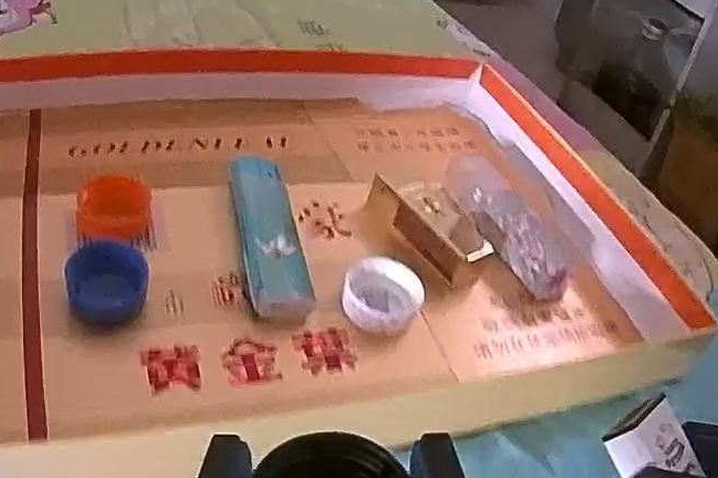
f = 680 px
Operator: With only rightward moves allowed in the camera's view, which of the blue cap at (107, 282) or the white cap at (381, 294) should be moved to close the gap between them?
Robot: the blue cap
Operator: If a finger tracing straight across the picture must touch the white cap at (381, 294) before the blue cap at (107, 282), does it start from the right or left?
Robot: right
